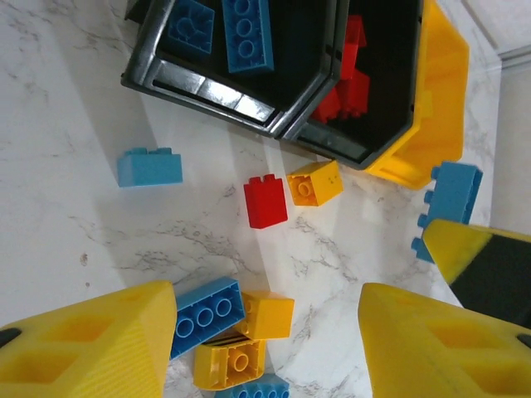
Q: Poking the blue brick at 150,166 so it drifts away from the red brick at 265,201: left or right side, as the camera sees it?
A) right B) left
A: A) right
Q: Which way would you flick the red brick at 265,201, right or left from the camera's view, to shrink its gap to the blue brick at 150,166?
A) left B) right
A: A) left
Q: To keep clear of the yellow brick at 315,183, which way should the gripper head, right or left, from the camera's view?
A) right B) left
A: B) left
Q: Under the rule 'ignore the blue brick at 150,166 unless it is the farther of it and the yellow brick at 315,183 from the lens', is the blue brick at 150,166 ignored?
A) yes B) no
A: A) yes
